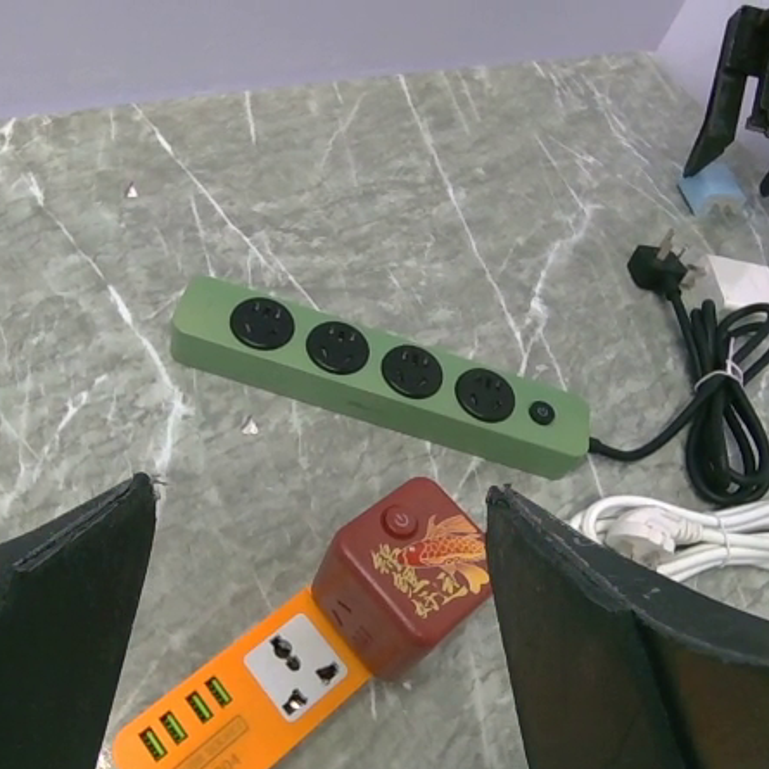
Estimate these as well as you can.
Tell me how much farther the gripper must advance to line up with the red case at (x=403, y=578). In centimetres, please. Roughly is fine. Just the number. 4
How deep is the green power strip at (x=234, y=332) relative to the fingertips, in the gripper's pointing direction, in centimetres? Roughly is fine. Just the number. 20
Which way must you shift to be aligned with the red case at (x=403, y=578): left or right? right
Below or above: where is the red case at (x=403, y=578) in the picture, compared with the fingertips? Below.
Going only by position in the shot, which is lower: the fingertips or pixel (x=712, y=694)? Pixel (x=712, y=694).
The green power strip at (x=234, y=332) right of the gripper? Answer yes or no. No.
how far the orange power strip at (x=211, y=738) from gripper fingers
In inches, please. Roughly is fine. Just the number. 7
